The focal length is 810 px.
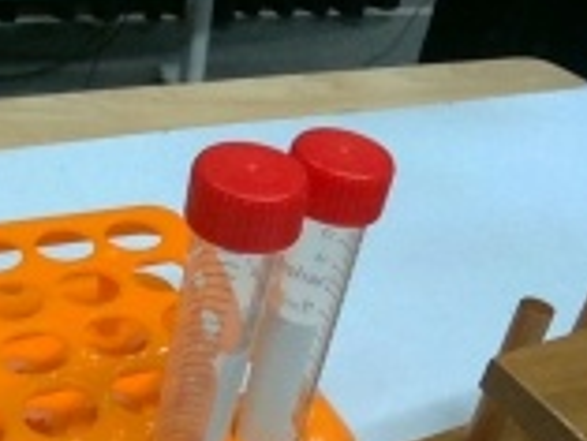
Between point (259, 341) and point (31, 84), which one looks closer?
point (259, 341)

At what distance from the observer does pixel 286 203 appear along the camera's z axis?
137 mm

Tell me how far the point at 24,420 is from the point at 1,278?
0.057 meters

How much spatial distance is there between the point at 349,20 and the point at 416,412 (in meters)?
2.495

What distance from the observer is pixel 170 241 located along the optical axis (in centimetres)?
25.7

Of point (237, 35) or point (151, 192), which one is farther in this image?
point (237, 35)

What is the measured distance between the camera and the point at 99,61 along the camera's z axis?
2043mm

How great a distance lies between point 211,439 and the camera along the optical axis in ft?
0.560

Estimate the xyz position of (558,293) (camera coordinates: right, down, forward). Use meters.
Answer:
(0.117, 0.033, 0.367)

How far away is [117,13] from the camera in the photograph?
2250 mm

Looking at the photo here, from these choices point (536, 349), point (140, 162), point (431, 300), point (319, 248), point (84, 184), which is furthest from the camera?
point (140, 162)

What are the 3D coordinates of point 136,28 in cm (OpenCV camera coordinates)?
(-43.5, -52.3, 226.3)

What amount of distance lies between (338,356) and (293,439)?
4.45 inches

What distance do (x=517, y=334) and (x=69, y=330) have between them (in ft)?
0.397

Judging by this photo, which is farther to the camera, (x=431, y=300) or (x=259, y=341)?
(x=431, y=300)

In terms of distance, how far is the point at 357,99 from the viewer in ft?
1.852

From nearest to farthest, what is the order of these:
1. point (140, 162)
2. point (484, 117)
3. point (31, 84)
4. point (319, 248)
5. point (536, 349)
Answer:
1. point (319, 248)
2. point (536, 349)
3. point (140, 162)
4. point (484, 117)
5. point (31, 84)

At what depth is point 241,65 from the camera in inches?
85.63

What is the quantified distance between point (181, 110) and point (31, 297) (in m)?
0.292

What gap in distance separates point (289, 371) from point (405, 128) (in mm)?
335

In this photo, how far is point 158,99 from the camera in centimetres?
51.0

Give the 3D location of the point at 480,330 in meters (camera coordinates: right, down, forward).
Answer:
(0.075, 0.045, 0.331)

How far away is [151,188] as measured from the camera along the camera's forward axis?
378 mm
